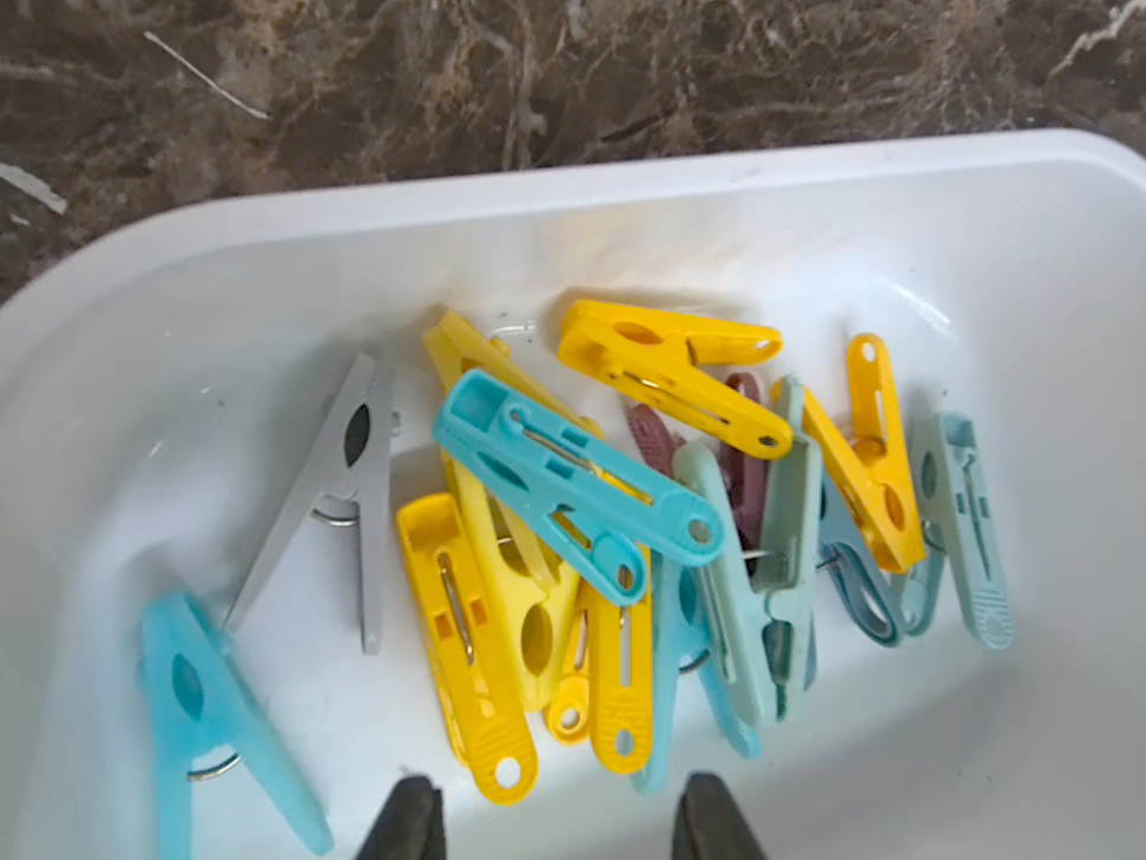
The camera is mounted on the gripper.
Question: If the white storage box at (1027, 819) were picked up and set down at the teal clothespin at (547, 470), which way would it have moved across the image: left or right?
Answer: Left

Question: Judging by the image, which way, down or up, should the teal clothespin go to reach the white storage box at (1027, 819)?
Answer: Down

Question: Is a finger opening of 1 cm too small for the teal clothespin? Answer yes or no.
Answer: Yes

